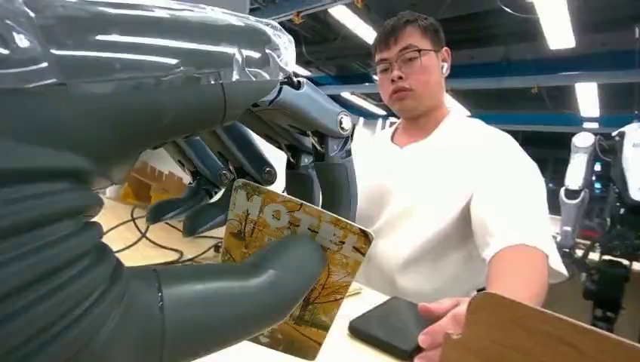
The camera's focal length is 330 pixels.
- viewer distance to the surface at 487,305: 5 inches
